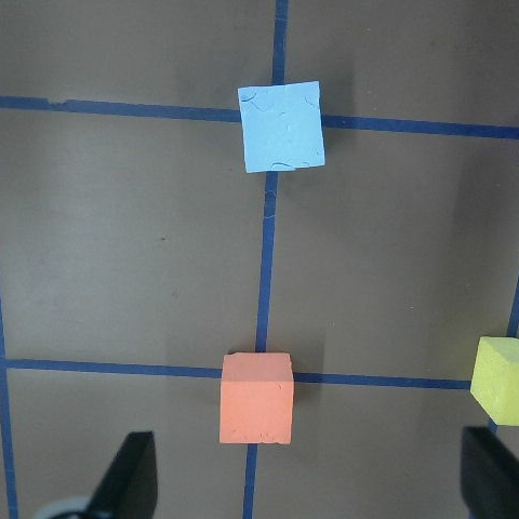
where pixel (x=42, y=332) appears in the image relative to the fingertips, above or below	Above.
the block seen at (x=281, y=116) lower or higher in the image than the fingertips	Higher.
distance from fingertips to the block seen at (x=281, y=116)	25.9 cm.
